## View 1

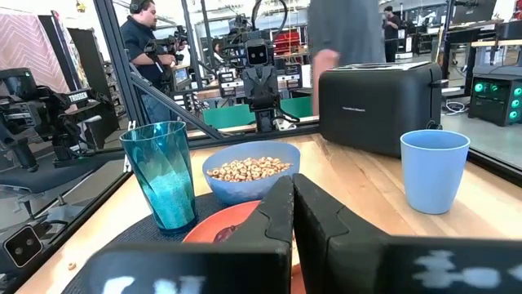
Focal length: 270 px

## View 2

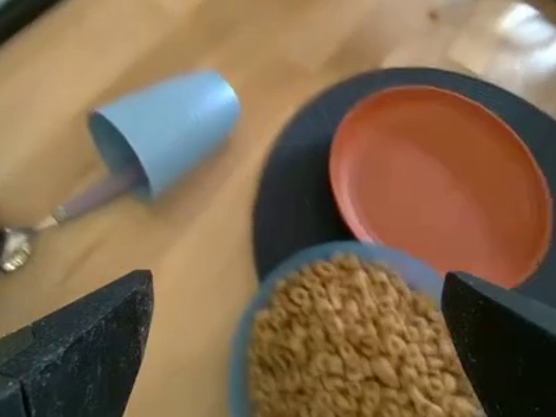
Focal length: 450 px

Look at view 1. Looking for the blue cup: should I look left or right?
right
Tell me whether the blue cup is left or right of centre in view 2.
left
